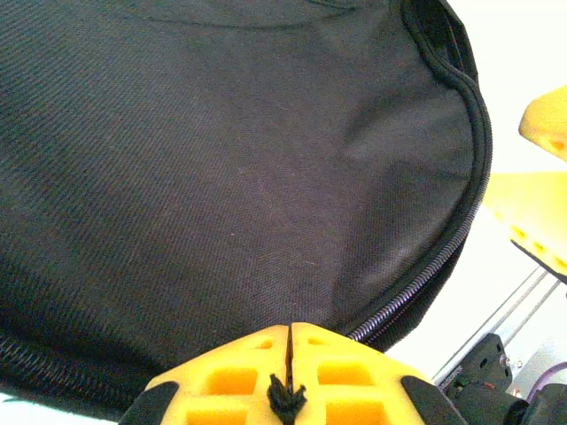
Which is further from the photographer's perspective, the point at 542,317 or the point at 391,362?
the point at 542,317

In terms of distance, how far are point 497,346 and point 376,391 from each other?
0.465 m

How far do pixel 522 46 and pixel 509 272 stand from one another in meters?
0.304

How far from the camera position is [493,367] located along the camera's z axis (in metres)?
0.418

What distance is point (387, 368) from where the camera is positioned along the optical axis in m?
0.067

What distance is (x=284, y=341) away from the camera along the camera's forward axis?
80mm

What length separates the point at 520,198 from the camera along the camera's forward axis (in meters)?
0.180

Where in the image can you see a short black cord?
(286, 396)

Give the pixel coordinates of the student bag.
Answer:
(221, 159)

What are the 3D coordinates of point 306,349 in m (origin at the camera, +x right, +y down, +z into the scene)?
(0.005, 0.030, 0.075)

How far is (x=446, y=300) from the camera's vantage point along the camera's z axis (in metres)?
0.390

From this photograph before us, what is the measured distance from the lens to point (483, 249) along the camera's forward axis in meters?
0.432

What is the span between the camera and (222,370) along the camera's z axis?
0.071m

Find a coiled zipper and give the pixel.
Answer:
(416,282)

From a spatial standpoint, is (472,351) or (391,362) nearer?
(391,362)

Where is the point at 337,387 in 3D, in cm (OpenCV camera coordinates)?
(1.0, 3.1, 6.1)

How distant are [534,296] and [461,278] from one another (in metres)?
0.172

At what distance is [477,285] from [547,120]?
0.359 m

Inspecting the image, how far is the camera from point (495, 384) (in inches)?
16.43
